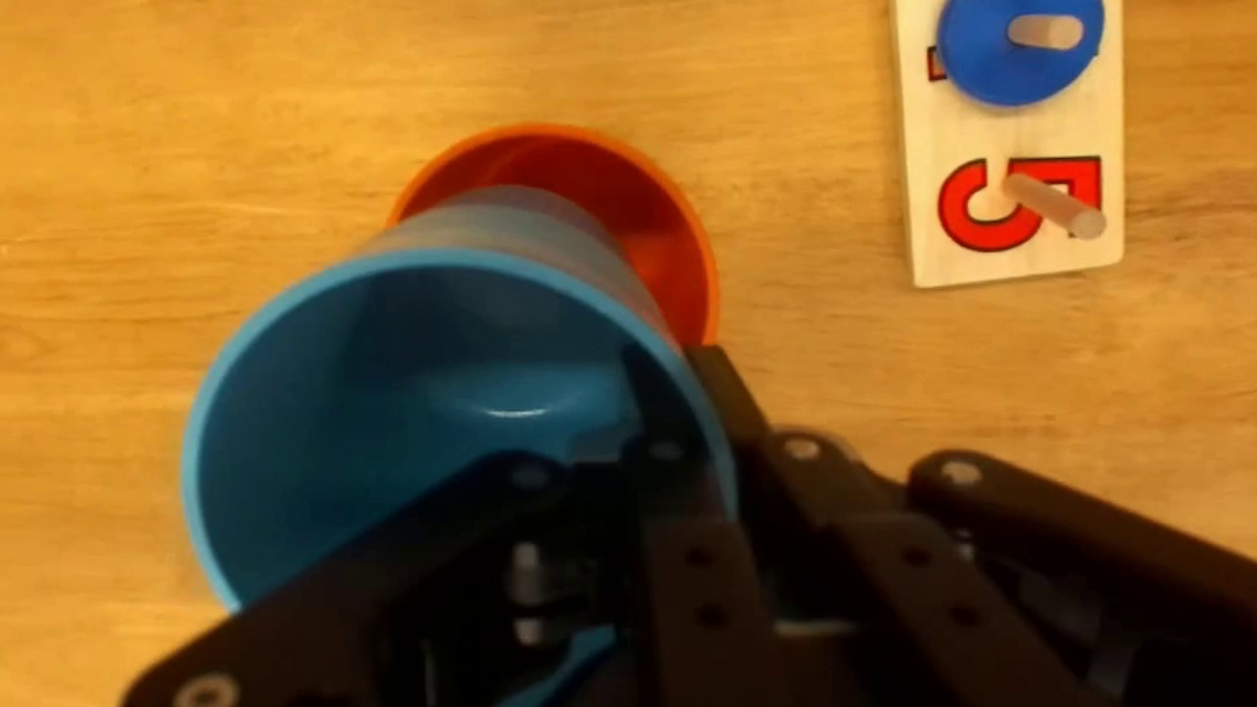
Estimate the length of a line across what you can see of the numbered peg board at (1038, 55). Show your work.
Actual size ≈ 5.5 cm
Opposite edges: (898, 58), (1122, 54)
Size in pixels = sqrt((1122 - 898)^2 + (58 - 54)^2) = 224 px
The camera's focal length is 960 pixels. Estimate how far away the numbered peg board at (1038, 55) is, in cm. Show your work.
Depth = focal length * actual size / size in pixels = 960 * 5.5 / 224 = 23.6 cm
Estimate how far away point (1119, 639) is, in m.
0.106
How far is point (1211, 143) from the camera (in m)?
0.260
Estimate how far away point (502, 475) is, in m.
0.118
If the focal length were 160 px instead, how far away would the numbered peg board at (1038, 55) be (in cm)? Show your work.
Depth = focal length * actual size / size in pixels = 160 * 5.5 / 224 = 3.9 cm
